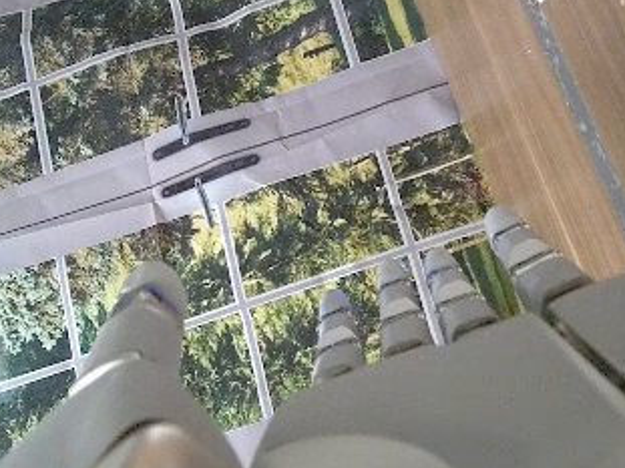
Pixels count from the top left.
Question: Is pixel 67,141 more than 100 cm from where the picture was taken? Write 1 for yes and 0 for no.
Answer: 0

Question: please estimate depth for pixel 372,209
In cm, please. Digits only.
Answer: 50.5

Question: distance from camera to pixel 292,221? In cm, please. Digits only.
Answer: 51.4

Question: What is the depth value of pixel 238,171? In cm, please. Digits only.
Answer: 52.9

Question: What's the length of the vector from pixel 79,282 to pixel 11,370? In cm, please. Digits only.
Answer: 11.6

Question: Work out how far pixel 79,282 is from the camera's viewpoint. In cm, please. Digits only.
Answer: 54.1

